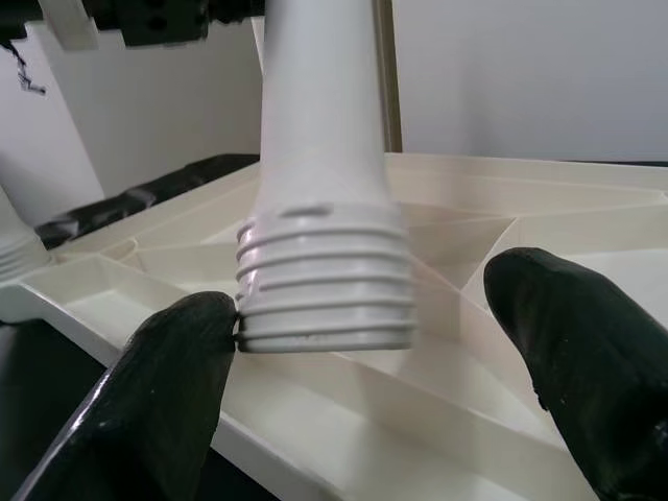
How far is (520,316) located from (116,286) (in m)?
0.28

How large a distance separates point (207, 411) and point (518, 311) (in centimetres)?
6.3

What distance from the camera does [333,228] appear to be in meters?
0.09

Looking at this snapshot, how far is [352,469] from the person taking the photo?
0.469 feet

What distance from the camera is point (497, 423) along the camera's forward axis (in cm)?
12.8

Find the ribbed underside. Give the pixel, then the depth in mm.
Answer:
(326, 280), 85 mm

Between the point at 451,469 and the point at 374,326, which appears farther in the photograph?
the point at 451,469

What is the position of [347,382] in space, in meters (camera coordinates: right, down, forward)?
(0.005, 0.055, 0.171)

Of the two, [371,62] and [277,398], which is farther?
[277,398]

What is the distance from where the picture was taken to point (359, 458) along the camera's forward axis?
0.15m

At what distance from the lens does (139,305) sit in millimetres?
275

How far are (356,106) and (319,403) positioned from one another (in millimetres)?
122

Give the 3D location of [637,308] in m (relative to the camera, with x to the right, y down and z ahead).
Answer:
(0.048, 0.010, 0.067)

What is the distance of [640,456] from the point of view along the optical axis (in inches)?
2.27

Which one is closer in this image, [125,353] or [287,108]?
[125,353]

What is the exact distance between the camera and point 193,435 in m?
0.07

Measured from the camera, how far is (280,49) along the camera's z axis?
0.11 meters

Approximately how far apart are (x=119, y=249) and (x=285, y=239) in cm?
27.6
